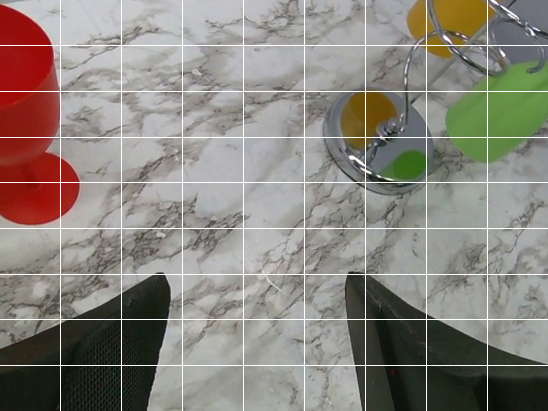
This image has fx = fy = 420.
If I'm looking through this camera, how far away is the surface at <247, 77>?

~0.516 meters

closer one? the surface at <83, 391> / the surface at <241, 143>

the surface at <83, 391>

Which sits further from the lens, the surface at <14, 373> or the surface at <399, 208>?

the surface at <399, 208>

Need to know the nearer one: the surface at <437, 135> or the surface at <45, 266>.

the surface at <45, 266>

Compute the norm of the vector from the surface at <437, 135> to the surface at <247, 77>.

~0.269 meters

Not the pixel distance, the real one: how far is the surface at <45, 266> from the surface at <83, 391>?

~0.324 meters

